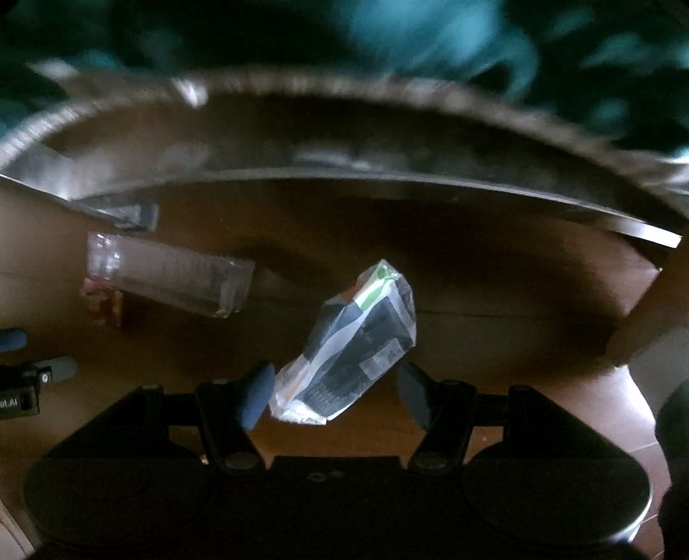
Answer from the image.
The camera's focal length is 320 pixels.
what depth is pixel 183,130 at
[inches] 5.6 inches
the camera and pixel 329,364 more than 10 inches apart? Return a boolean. false
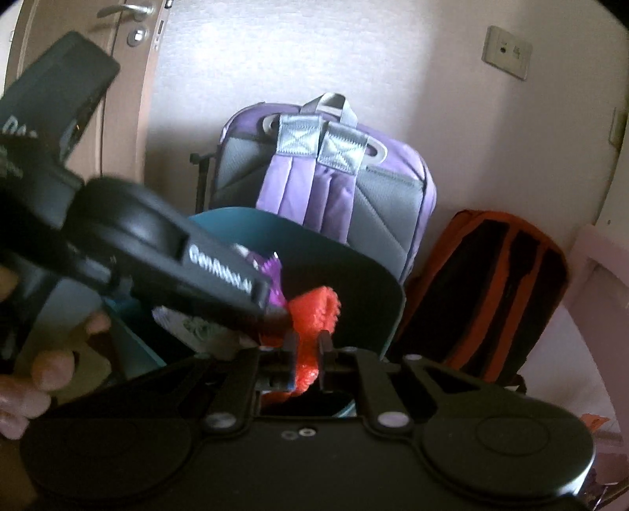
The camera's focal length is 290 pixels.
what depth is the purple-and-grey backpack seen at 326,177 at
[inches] 13.0 inches
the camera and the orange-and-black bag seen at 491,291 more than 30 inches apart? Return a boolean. false
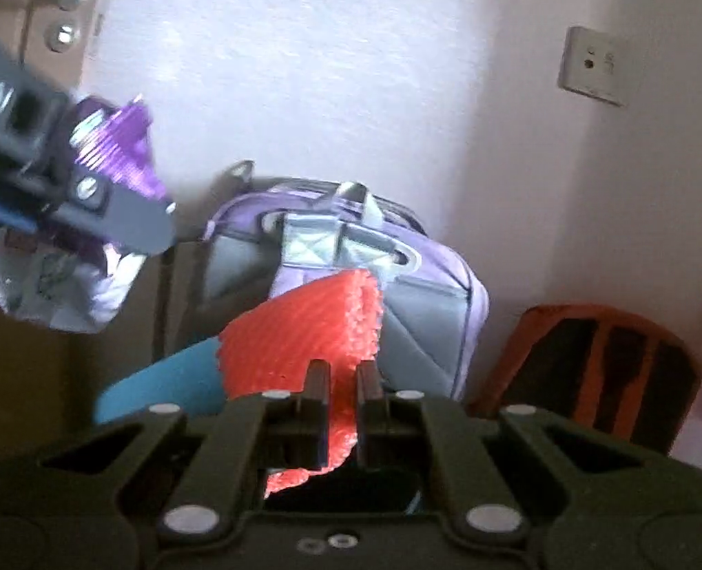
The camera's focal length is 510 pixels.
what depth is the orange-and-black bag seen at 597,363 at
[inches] 22.5 inches
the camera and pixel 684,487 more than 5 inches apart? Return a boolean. false
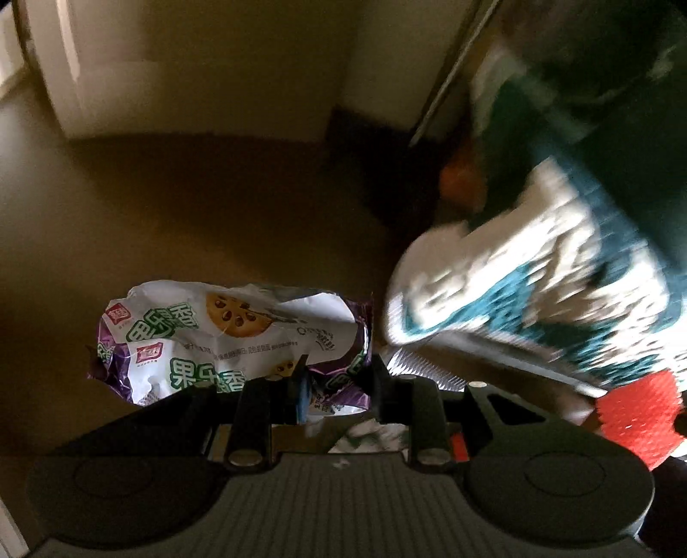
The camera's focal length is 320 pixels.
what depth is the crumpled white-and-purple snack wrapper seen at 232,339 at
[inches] 4.7 inches
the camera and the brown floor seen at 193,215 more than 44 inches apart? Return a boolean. false
